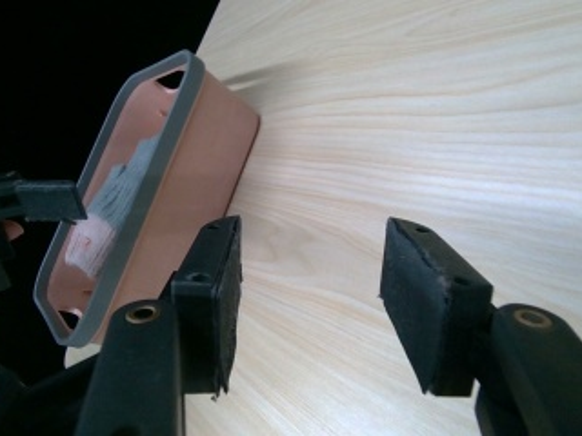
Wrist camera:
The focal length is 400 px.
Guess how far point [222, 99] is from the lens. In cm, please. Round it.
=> 35 cm.
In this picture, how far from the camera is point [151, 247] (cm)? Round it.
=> 32 cm.
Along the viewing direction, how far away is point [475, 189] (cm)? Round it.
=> 21 cm.
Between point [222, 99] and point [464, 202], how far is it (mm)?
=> 227 mm.
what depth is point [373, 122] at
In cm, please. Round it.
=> 28 cm.
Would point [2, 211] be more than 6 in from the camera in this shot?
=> Yes.
